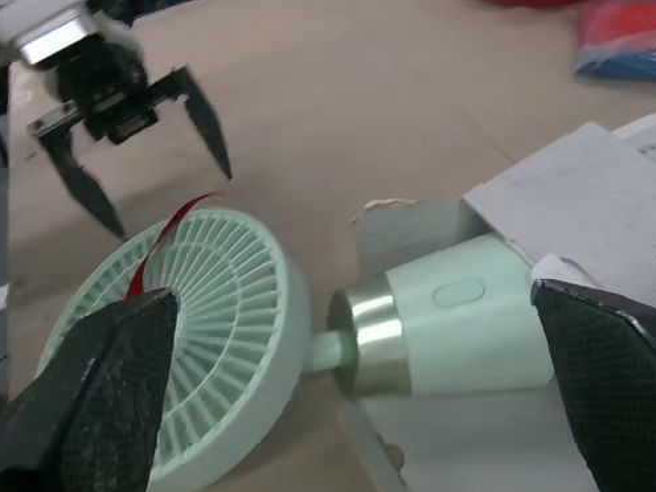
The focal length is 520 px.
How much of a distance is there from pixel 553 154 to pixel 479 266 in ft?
0.262

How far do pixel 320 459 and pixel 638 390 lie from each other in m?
0.218

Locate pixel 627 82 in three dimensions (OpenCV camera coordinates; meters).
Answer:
(0.262, -0.143, 0.471)

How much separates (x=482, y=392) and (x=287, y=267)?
11.0 cm

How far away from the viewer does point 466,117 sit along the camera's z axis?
0.456m

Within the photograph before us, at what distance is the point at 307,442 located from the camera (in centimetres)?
27.2

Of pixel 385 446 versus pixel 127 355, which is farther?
pixel 385 446

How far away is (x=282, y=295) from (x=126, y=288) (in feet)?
0.348

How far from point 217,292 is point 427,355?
99 mm

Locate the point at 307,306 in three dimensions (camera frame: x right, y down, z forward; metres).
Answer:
(-0.009, 0.027, 0.232)

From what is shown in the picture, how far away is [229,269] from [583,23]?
1.445 feet

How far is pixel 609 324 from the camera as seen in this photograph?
0.256 feet

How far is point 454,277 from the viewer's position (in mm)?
240

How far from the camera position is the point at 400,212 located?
0.926 ft

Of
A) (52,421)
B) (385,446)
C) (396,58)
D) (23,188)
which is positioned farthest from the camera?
(396,58)

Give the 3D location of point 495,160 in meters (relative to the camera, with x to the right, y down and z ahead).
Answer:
(0.129, -0.065, 0.413)

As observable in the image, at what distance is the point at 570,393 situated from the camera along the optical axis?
9.0cm

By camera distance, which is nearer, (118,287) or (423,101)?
(118,287)

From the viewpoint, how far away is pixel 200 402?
207 mm

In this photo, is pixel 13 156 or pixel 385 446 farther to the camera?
pixel 13 156

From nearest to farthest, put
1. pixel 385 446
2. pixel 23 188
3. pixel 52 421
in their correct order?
pixel 52 421, pixel 385 446, pixel 23 188

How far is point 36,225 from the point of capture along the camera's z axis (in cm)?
41.9

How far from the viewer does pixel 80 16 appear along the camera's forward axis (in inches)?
10.15
